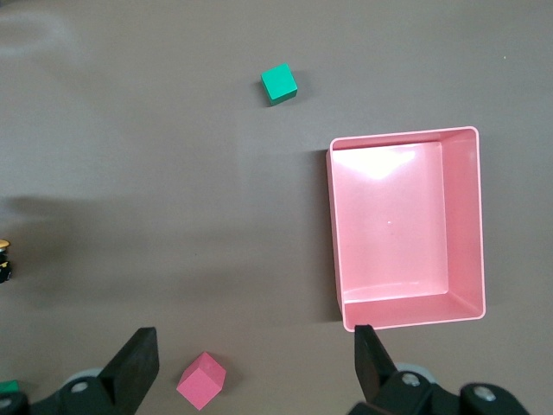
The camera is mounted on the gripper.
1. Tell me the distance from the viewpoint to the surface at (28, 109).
24.0in
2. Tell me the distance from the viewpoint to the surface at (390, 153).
24.8in
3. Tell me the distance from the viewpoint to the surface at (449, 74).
24.2in
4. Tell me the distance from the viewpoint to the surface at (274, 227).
25.1in
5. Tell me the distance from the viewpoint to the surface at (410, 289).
25.9in
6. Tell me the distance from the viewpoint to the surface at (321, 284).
25.6in
